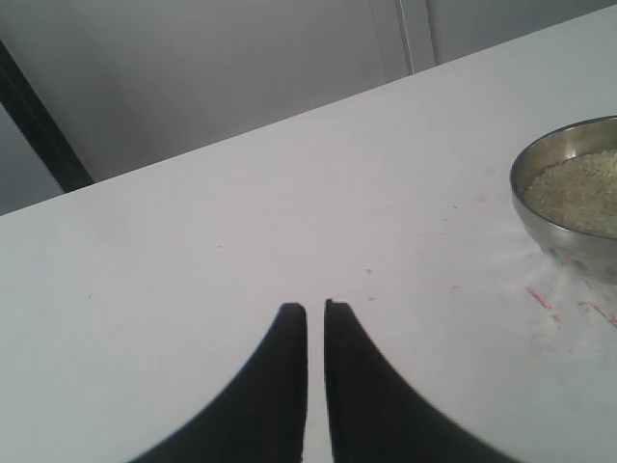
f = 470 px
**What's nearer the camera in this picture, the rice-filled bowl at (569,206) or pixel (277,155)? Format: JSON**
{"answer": "rice-filled bowl at (569,206)"}

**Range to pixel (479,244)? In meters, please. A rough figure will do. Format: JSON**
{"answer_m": 0.41}

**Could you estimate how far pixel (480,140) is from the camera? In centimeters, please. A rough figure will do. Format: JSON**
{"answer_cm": 51}

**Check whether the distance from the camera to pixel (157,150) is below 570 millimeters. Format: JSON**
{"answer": false}

